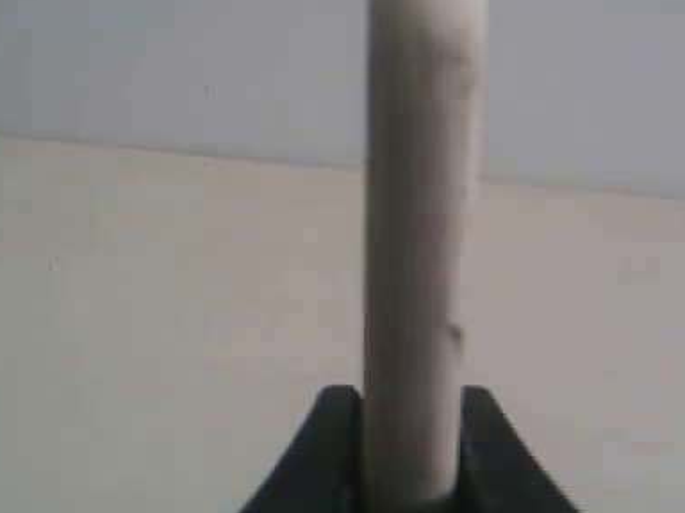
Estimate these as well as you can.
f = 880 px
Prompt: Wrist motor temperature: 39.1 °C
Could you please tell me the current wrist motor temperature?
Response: The wrist motor temperature is 39.1 °C.

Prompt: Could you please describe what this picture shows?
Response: A blurry, pale, rod-like object stands upright in front of a plain beige and grey background, with dark gripper fingers on either side of its lower end.

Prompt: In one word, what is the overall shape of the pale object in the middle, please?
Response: Cylindrical

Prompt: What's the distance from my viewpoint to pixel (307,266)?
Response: 452 millimeters.

